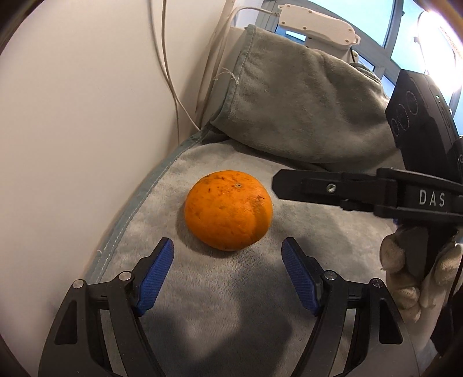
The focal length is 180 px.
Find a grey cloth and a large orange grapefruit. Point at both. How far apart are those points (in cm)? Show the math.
Grey cloth: at (296, 102), depth ~ 21.6 cm
Large orange grapefruit: at (229, 211), depth ~ 12.5 cm
Difference across the image ~ 17.0 cm
Depth difference = 21.6 - 12.5 = 9.1 cm
Total distance = sqrt(difference across the image**2 + depth difference**2) = sqrt(17.0**2 + 9.1**2) = 19.3 cm
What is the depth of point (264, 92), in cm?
20.6
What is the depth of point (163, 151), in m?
0.209
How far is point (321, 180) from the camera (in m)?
0.090
